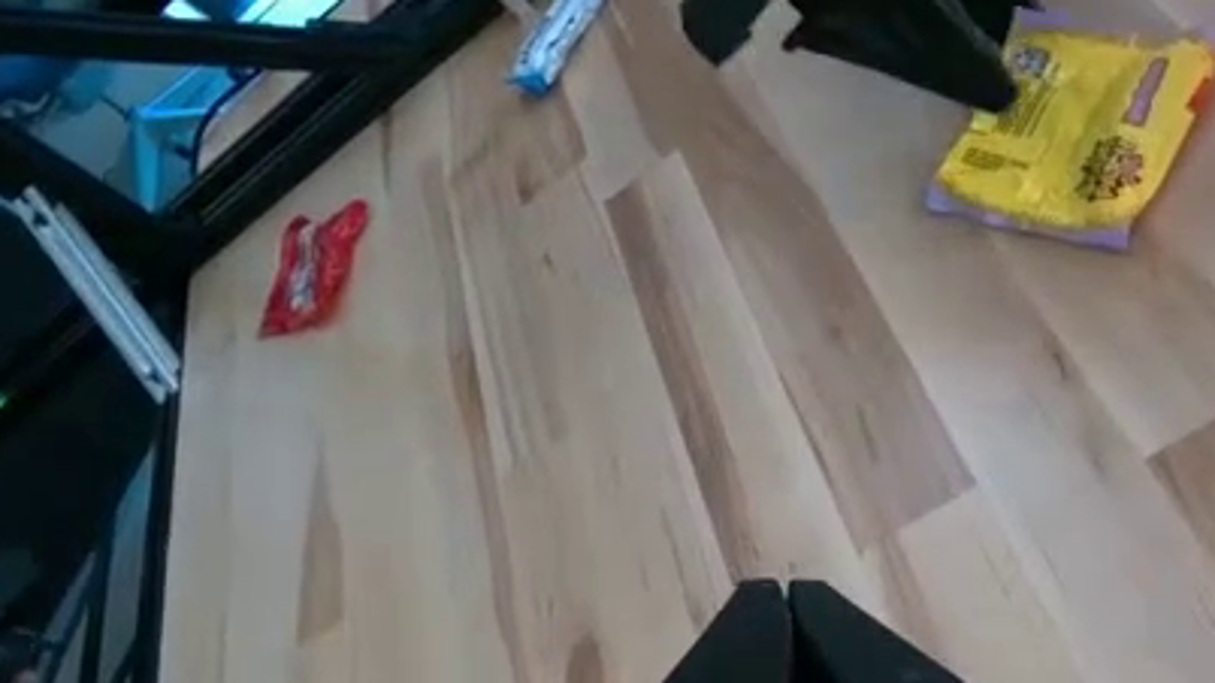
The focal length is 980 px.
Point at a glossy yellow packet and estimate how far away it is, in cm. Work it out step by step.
Location: (1056, 167)
Edges: (1026, 228), (1122, 36)
Size in the image = √((1122 − 1026)² + (228 − 36)²) = 215 px
Real size ≈ 7.5 cm
Distance from the camera = focal length × real size ÷ size in the image = 980 × 7.5 ÷ 215 = 34.2 cm
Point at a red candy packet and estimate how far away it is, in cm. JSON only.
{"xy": [315, 246], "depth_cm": 59.0}
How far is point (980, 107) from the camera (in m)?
0.339
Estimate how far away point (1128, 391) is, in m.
0.290
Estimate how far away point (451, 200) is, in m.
0.541
